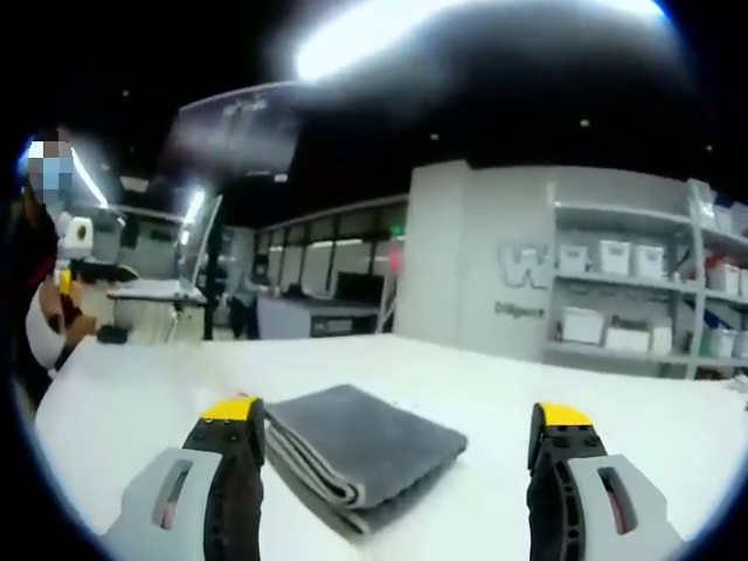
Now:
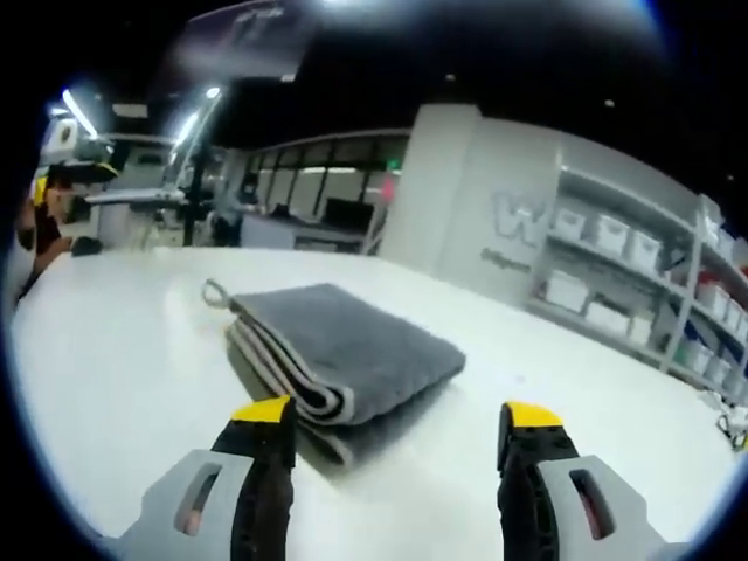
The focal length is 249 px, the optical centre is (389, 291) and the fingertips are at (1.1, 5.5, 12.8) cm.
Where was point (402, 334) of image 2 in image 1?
[408, 428]
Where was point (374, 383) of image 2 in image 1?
[384, 477]
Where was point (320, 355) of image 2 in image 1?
[339, 456]
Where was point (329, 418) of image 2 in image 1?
[349, 504]
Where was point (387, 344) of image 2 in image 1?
[394, 439]
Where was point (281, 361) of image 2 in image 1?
[309, 462]
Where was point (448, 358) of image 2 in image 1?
[449, 443]
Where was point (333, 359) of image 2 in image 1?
[350, 458]
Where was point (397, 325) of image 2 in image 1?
[404, 419]
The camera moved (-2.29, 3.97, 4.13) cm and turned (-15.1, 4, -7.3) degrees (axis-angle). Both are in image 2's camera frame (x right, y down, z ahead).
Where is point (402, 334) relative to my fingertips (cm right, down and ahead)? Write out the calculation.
Same point in image 1: (408, 428)
Lens distortion: large, but it has little effect on this depth
Without the rotation = (408, 428) rotated by (15.1, -4, 7.3) degrees = (378, 352)
Shift in x = 378 - 402 = -24 px
Pixels from centre = 378 - 389 = -11 px
Depth = (focal length * move right - pixels from centre * move ahead) / shift = (249 * (-2.29) - (-11) * 4.13) / (-24) = (-570.21 - (-45.43)) / (-24) = -524.78 / (-24) = 21.9 cm
Right of the camera = (x - centre x) * depth / focal length = (402 - 389) * 21.9 / 249 = 1.1 cm
Down from the camera = (y - centre y) * depth / focal length = (334 - 291) * 21.9 / 249 = 3.8 cm
From the fingertips = (right, down, depth) - fingertips = (1.1, 3.8, 21.9) - (1.1, 5.5, 12.8) = (0.0, -1.7, 9.1) cm
If I closed now, would that point be between the fingertips? no
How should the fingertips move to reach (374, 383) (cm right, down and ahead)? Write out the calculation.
Same point in image 1: (384, 477)
Lens distortion: too large to triangulate
Depth ≈ 13.6 cm
Right of the camera ≈ -0.8 cm
Down from the camera ≈ 5.3 cm
From the fingertips = (right, down, depth) - fingertips = (-0.8, 5.3, 13.6) - (1.1, 5.5, 12.8) = (-1.9, -0.2, 0.8) cm
If I closed now, would that point be between the fingertips? maybe
